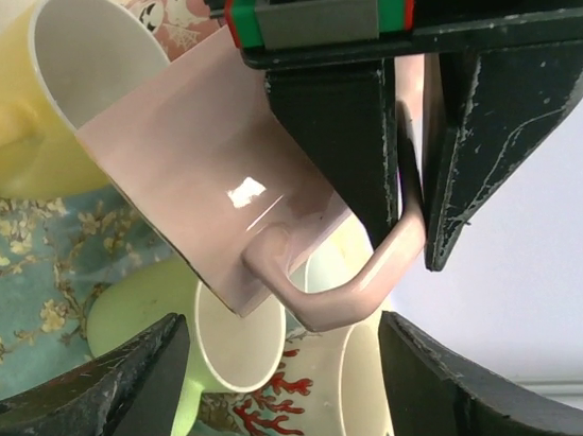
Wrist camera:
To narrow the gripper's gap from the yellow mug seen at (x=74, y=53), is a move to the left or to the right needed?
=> left
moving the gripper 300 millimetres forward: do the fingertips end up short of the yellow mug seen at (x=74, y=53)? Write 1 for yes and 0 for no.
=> 0
